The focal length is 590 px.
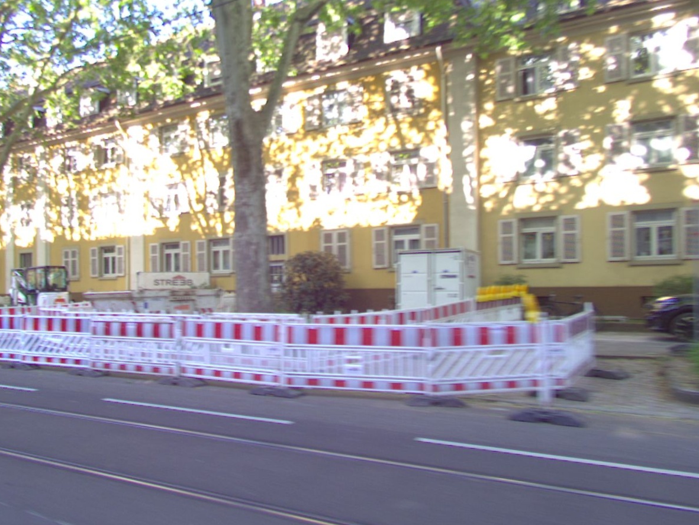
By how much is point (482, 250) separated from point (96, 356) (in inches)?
624

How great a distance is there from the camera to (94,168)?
30.9m

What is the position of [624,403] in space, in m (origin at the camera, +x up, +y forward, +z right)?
(-1.88, 8.65, 3.71)

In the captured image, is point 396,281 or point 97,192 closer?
point 396,281

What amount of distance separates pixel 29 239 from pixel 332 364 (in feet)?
96.5

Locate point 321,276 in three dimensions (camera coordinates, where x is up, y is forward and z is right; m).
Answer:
(-0.50, 21.97, -1.08)

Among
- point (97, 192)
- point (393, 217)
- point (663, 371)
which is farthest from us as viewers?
point (97, 192)

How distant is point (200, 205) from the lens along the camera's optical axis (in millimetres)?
27826

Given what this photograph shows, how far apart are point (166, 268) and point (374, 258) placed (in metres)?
11.3

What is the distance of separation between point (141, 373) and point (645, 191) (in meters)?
17.6

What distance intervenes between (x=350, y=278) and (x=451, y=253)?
5.96 m

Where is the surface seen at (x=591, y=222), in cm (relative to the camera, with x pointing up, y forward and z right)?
(129, 2145, 808)

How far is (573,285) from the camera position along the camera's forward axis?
70.8 feet

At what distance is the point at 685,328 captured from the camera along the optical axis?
14.4 m

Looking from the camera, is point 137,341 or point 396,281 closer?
point 137,341

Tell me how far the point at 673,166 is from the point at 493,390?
15596mm

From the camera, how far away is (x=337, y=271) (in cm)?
2294

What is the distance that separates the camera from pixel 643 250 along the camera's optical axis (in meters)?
21.3

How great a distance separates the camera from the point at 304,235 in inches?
999

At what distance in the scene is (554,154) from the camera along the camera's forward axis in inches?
871

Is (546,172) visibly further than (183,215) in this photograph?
No

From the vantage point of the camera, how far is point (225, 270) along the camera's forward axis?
91.0 feet

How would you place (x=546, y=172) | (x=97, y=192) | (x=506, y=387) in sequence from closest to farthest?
(x=506, y=387) < (x=546, y=172) < (x=97, y=192)
